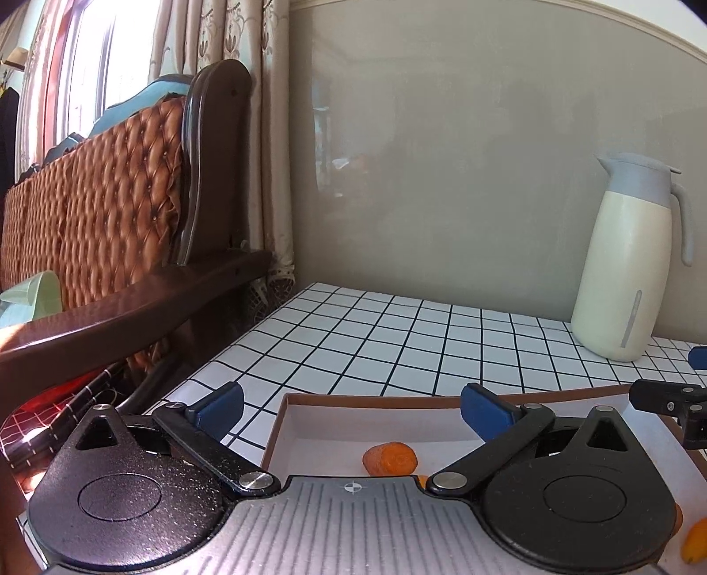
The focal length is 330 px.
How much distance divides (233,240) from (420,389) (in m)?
0.424

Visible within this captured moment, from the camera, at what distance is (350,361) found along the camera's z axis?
0.360 metres

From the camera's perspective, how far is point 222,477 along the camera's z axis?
0.201ft

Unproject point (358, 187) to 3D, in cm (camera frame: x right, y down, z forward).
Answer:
(0.8, -19.7, 53.2)

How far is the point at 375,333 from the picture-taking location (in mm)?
420

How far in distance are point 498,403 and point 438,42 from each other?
0.543 metres

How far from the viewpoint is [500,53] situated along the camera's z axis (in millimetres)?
365

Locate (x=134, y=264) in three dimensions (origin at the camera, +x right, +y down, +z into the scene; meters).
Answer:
(-0.349, -0.065, 0.443)

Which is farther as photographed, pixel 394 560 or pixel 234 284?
pixel 234 284

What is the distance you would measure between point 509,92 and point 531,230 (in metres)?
0.222

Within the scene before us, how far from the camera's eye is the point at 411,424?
235 mm

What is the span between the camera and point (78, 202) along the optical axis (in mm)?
527

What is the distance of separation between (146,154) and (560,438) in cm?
60.7

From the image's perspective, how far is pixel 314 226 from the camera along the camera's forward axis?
0.584 meters

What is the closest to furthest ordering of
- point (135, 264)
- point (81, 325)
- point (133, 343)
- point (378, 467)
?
point (378, 467) < point (81, 325) < point (133, 343) < point (135, 264)

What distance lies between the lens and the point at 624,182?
287mm

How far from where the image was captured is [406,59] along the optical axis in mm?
421

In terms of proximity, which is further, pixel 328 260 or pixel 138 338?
pixel 328 260

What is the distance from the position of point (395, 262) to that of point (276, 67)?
40.3 centimetres

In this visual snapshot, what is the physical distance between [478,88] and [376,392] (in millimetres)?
461

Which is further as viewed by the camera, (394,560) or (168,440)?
(168,440)

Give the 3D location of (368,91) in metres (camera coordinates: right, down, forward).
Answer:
(0.025, -0.351, 0.463)

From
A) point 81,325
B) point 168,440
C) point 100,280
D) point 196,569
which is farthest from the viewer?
point 100,280
